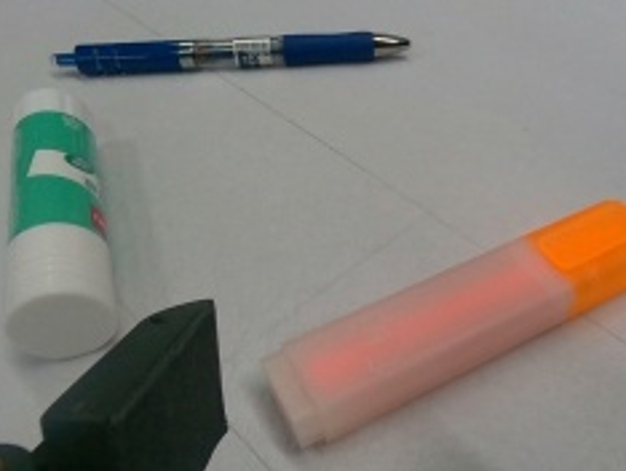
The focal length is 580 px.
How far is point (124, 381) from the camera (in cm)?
7.1
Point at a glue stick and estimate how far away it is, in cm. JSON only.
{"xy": [60, 260], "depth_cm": 14.5}
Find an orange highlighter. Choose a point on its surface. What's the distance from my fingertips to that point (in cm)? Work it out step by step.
Where the fingertips would meet: pixel (424, 335), depth ≈ 11.2 cm
Orange highlighter: pixel (349, 370), depth ≈ 13.8 cm
Forward = object depth - fingertip depth = 13.8 - 11.2 = 2.6 cm
Right of the fingertips ≈ -1.6 cm
Down from the fingertips ≈ 1.0 cm
Total distance = √(forward² + right² + down²) = √(2.6² + (-1.6)² + 1.0²) = 3.2 cm
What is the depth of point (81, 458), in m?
0.064
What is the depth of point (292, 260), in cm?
17.9
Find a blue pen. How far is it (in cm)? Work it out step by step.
Position in the image: (172, 54)
Opposite edges: (54, 61), (407, 46)
Size in the image = √((407 - 54)² + (61 - 46)²) = 353 px
Physical size ≈ 14.7 cm
Distance = focal length · physical size / size in the image = 580 · 14.7 / 353 = 24.2 cm
